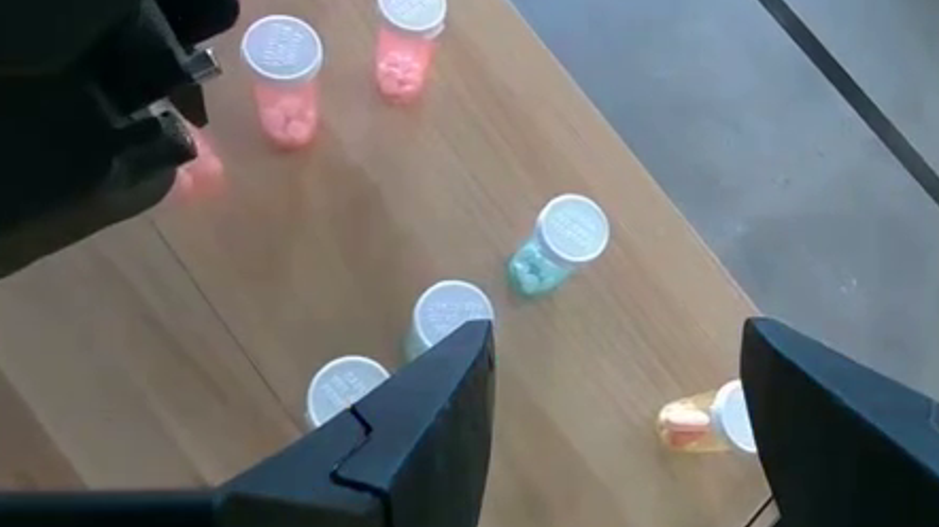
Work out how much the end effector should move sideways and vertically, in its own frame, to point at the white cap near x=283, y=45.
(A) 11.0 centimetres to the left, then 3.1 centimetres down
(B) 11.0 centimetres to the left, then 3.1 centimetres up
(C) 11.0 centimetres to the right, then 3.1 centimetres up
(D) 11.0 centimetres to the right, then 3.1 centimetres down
B
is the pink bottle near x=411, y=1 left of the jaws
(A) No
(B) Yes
B
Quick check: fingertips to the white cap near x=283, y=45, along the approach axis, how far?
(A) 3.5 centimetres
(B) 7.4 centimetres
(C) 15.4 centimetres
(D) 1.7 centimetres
C
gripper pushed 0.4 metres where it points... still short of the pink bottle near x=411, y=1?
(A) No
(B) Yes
A
